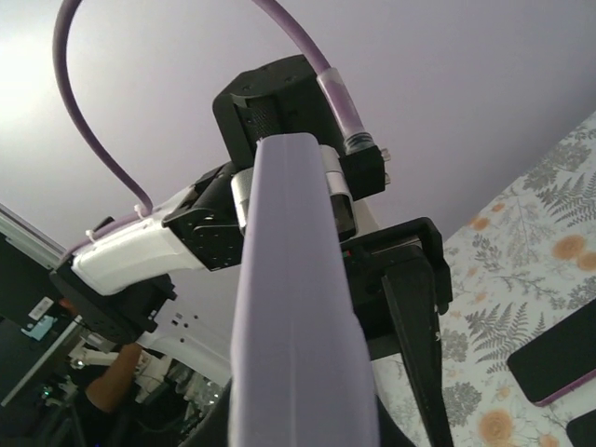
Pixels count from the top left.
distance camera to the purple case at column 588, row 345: 41.2 cm.
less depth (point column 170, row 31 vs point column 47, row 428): Point column 170, row 31.
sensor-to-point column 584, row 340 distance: 41.8 cm.
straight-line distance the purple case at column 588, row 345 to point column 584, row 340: 0.7 cm.
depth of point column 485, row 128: 72.5 cm.
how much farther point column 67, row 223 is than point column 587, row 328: 34.1 cm.
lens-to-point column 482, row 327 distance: 54.4 cm.
